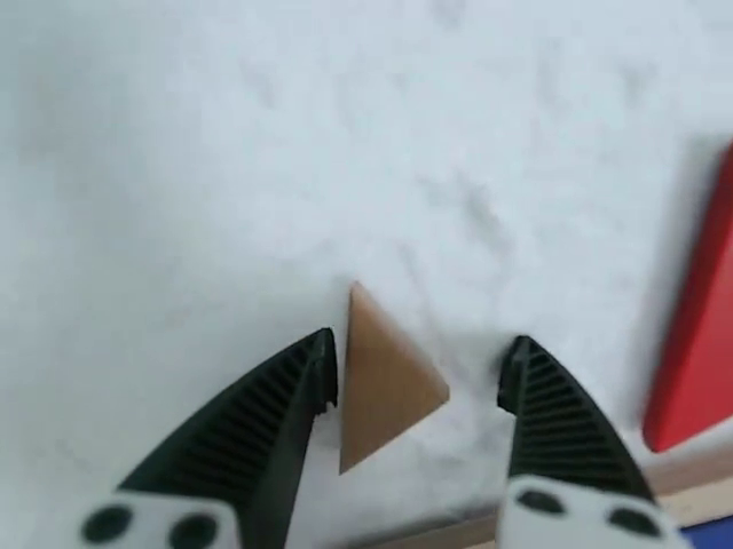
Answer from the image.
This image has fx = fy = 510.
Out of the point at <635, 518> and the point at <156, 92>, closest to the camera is the point at <635, 518>.
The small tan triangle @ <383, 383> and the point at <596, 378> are five centimetres apart.
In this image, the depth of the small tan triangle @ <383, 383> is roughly thirteen centimetres.
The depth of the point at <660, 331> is twelve centimetres.
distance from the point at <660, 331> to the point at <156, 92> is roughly thirteen centimetres
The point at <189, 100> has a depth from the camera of twelve centimetres.
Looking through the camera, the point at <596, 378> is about thirteen centimetres away.
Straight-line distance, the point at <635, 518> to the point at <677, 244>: seven centimetres.
